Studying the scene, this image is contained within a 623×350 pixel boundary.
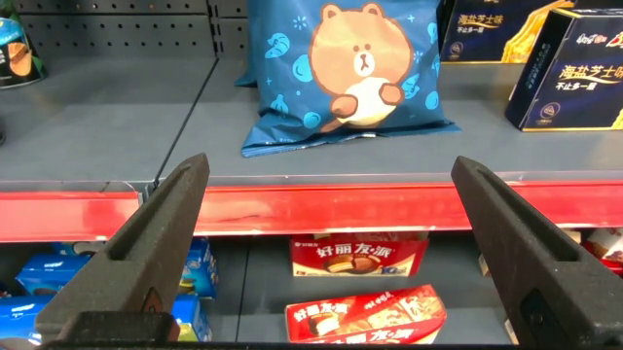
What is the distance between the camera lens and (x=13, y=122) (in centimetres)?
32.1

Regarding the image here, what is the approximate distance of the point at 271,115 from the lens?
0.28m

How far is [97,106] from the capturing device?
34.6cm

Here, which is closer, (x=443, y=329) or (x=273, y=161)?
(x=273, y=161)

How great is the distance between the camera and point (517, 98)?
318 millimetres

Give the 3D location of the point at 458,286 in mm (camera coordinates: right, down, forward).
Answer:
(283, 216, 605)

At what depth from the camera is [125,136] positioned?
0.30 m

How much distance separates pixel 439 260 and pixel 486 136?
1.366ft

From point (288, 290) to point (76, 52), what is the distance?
0.53 meters

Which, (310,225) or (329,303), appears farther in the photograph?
(329,303)

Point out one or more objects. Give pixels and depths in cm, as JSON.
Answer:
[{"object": "bear", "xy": [341, 68], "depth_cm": 24.9}]

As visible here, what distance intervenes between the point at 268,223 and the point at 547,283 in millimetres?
213

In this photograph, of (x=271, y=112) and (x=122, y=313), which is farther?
(x=271, y=112)

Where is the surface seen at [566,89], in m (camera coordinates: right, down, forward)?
(0.236, -0.078, 0.292)

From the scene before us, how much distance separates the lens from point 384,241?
57.8 cm

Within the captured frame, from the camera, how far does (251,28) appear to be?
0.963 ft

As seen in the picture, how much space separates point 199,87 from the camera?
38.6cm
